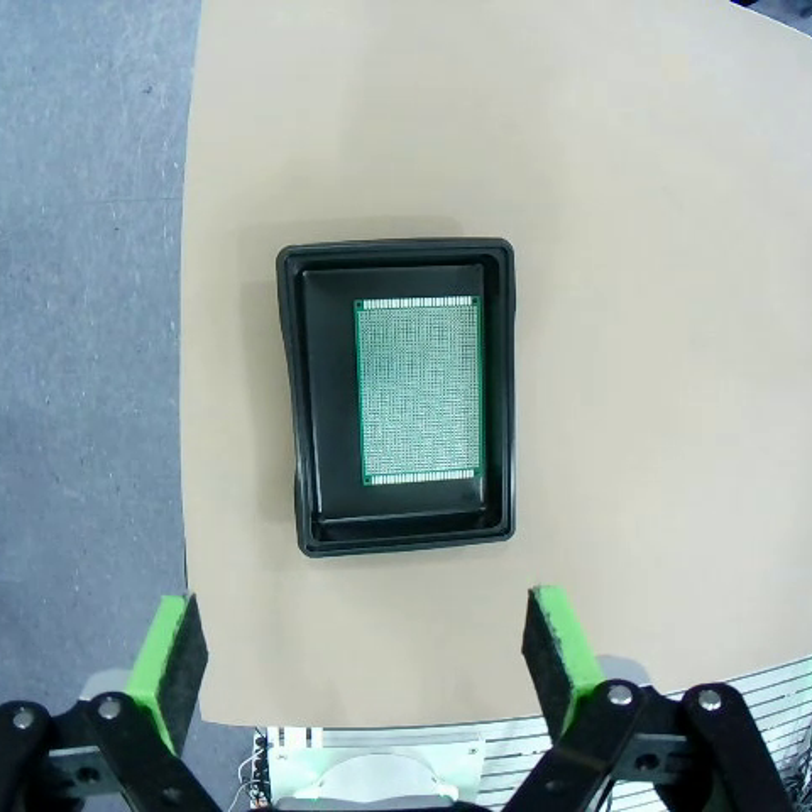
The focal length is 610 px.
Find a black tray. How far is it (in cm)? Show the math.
Location: (347, 515)
Edges: (393, 241), (413, 548)
Apparent span = √((413 − 393)² + (548 − 241)²) = 308 px
Physical span ≈ 18.9 cm
Distance from the camera = focal length × physical span ÷ apparent span = 610 × 18.9 ÷ 308 = 37.4 cm
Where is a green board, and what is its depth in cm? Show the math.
Location: (418, 345)
Edges: (417, 297), (424, 482)
Apparent span = √((424 − 417)² + (482 − 297)²) = 185 px
Physical span ≈ 12.0 cm
Distance from the camera = focal length × physical span ÷ apparent span = 610 × 12.0 ÷ 185 = 39.6 cm
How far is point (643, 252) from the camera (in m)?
0.38
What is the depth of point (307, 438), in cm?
36.0
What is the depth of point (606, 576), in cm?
42.9
